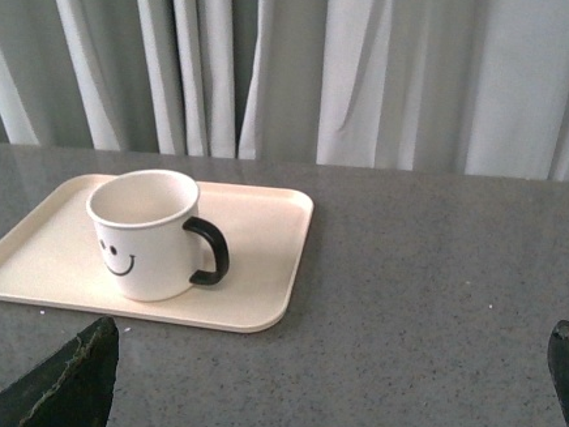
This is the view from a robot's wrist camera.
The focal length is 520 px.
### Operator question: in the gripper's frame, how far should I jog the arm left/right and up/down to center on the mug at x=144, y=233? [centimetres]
left 12.8, down 15.1

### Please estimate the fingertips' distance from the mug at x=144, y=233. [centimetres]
34.3

